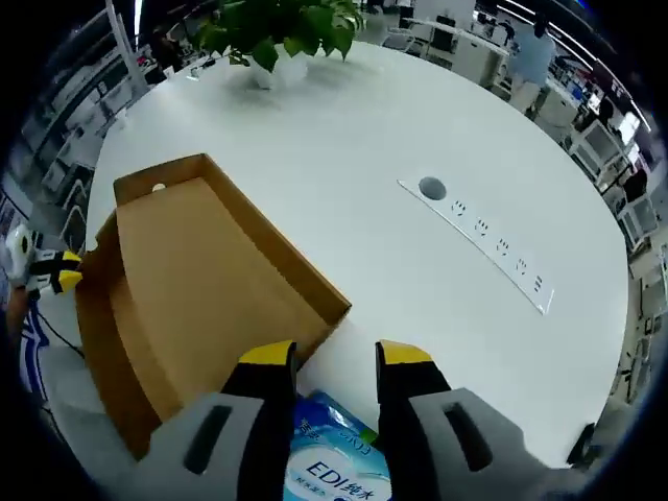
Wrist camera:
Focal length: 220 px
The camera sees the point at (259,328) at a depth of eighteen centimetres.
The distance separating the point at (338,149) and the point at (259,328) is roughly twenty-seven centimetres.
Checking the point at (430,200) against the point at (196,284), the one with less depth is the point at (196,284).
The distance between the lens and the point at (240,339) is sixteen centimetres.
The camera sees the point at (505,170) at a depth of twenty-nine centimetres.
